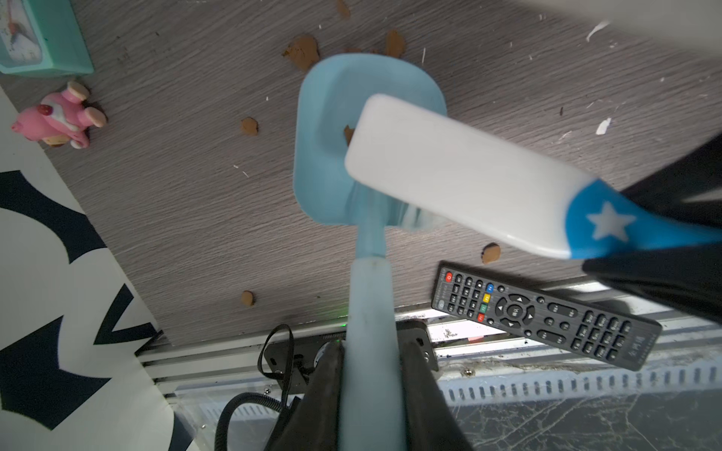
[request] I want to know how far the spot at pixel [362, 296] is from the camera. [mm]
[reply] 94 mm
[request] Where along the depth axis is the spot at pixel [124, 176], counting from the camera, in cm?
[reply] 25.9 cm
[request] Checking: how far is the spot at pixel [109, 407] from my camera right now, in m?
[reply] 0.314 m
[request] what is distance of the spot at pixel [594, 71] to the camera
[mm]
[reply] 171 mm
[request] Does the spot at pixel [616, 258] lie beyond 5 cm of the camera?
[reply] Yes
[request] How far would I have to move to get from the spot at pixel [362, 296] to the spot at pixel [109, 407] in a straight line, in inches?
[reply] 17.2 in
